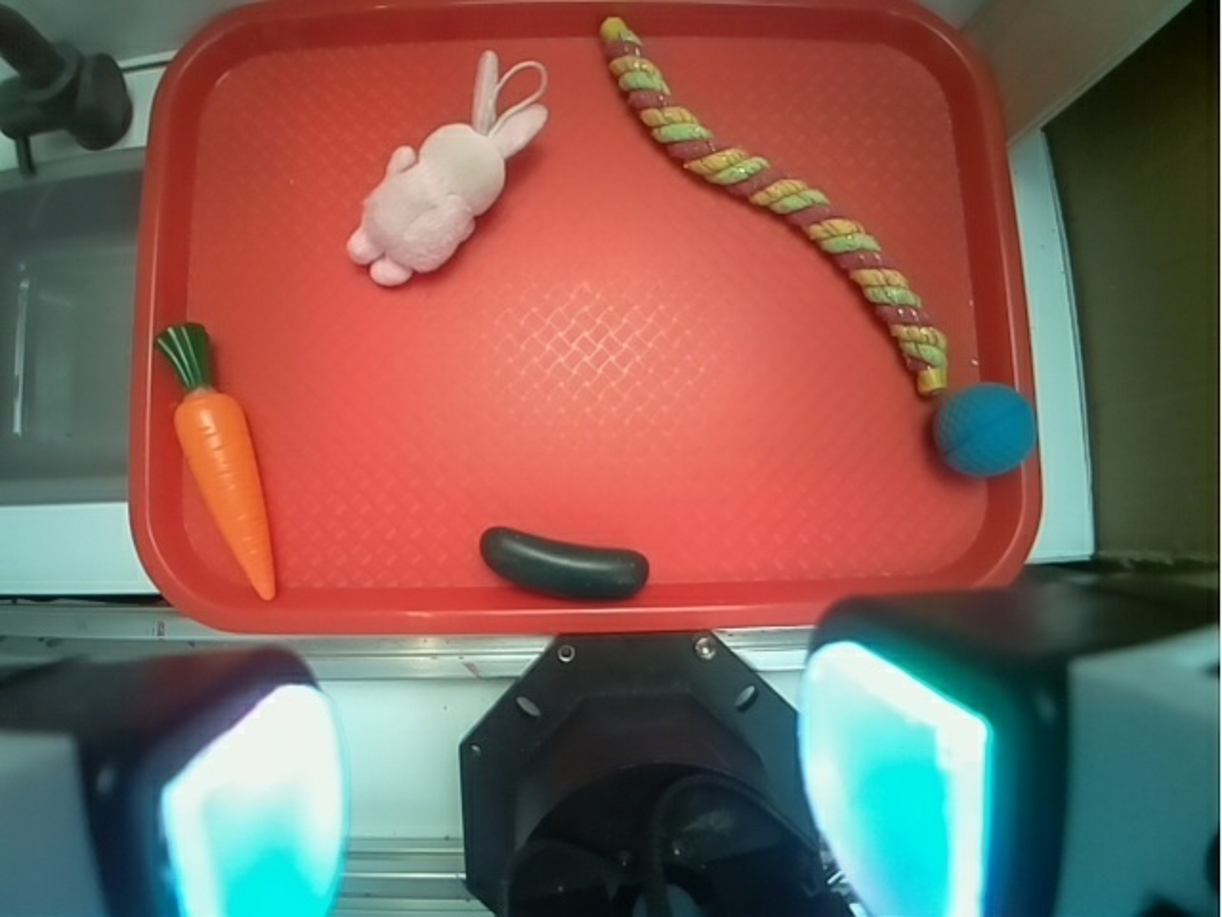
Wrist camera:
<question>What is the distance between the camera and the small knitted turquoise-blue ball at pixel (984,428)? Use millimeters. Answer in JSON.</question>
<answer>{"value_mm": 257}</answer>
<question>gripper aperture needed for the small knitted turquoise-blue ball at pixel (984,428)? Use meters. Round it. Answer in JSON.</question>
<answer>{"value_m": 0.04}</answer>
